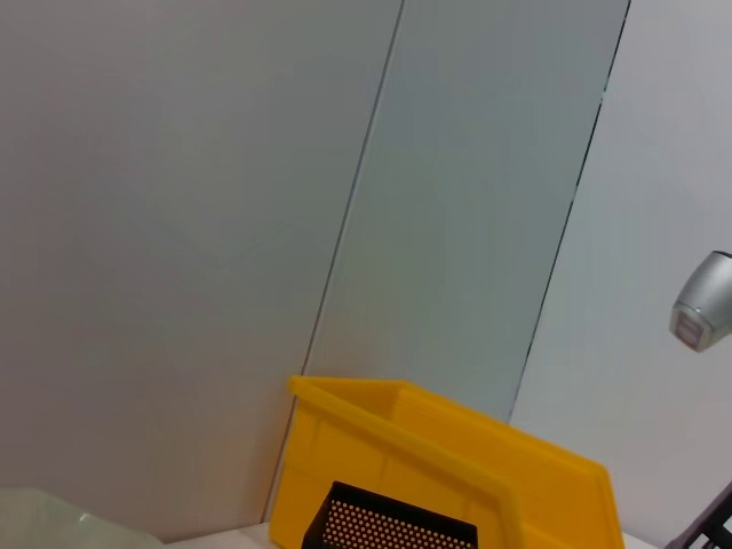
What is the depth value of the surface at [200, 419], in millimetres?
About 457 millimetres from the camera.
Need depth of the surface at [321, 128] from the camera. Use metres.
0.480 metres or so.
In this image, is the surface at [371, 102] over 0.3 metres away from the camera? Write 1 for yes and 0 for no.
1
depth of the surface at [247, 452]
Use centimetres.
The camera is 50.0 centimetres from the surface at [247, 452].
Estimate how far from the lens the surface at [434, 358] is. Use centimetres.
The surface at [434, 358] sits about 66.4 centimetres away.
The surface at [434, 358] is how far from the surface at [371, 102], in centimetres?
About 26.4 centimetres, straight-line.
